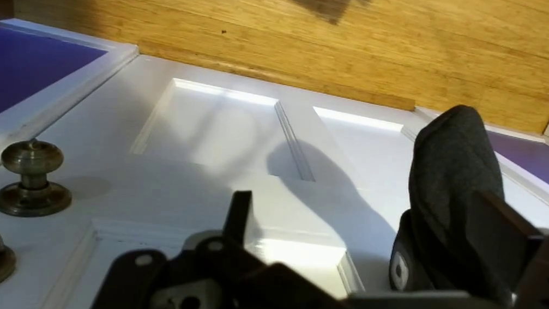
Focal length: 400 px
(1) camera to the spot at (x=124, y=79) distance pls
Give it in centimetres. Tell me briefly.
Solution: 94.4 cm.
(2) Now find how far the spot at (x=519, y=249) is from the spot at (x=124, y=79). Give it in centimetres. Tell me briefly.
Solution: The distance is about 94.6 cm.
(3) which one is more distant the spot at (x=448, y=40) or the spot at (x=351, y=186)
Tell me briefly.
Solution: That's the spot at (x=448, y=40).
